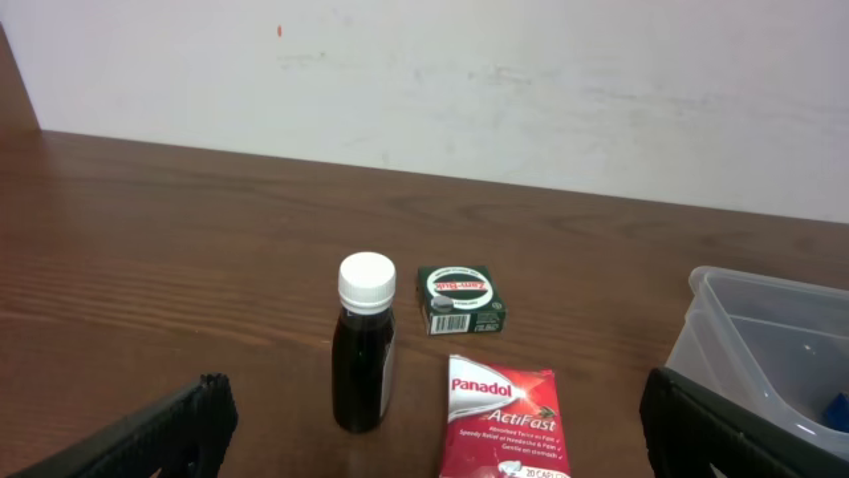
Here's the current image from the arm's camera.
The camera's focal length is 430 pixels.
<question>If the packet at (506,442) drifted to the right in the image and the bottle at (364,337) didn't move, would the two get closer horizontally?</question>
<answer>no</answer>
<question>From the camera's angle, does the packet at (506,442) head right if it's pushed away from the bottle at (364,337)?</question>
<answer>yes</answer>
